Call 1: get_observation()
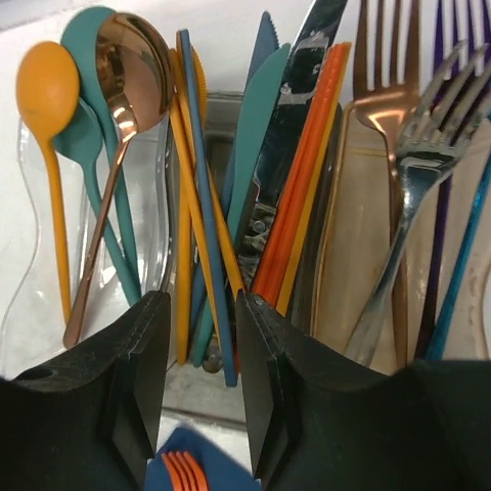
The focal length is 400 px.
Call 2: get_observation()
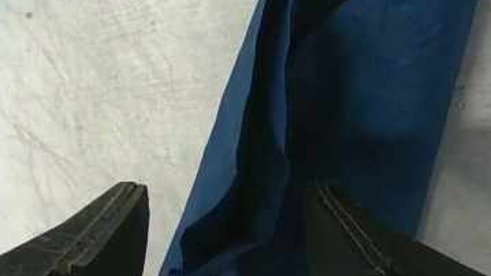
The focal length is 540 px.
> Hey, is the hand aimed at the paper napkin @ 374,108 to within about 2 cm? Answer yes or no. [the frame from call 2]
no
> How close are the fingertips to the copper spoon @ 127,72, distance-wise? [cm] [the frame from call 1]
Estimated at 9.8 cm.
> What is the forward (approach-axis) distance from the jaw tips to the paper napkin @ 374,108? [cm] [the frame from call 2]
Roughly 2.1 cm ahead of the tips.
